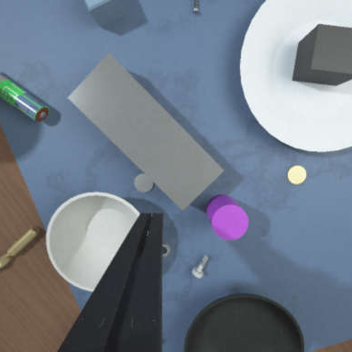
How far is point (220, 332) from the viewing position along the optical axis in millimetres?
254

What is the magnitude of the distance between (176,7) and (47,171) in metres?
0.211

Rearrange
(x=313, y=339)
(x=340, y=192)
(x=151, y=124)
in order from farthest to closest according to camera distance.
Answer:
(x=313, y=339) → (x=340, y=192) → (x=151, y=124)

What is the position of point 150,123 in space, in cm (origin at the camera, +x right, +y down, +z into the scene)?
(-2.2, -4.7, 19.7)

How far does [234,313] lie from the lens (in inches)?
9.86

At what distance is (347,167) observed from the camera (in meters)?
0.231

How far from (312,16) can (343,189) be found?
0.570 feet

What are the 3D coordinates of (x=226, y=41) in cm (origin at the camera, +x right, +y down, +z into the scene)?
(5.0, -13.3, 22.0)

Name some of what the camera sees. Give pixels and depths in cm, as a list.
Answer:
- coin (143, 182): 23.7 cm
- bolt (199, 269): 24.1 cm
- block (145, 132): 19.8 cm
- battery (12, 94): 21.5 cm
- cylinder (226, 217): 19.4 cm
- nut (167, 248): 24.0 cm

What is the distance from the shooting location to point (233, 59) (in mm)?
222

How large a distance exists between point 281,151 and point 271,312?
17.6 cm

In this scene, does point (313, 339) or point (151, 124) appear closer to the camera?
point (151, 124)

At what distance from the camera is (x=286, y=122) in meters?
0.216

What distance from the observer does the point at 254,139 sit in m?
0.231

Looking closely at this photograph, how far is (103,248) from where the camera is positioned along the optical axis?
24.5 centimetres

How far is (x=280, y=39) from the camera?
0.701ft

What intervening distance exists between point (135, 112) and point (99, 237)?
0.140 metres
